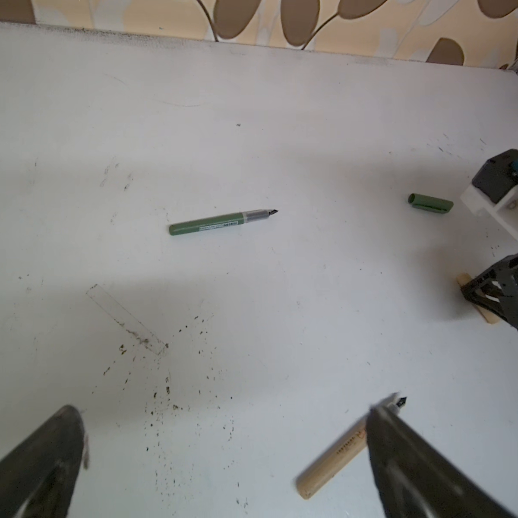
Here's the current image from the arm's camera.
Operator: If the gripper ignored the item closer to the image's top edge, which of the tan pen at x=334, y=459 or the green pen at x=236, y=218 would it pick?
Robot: the tan pen
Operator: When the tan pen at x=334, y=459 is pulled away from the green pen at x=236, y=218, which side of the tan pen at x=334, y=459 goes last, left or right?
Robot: left
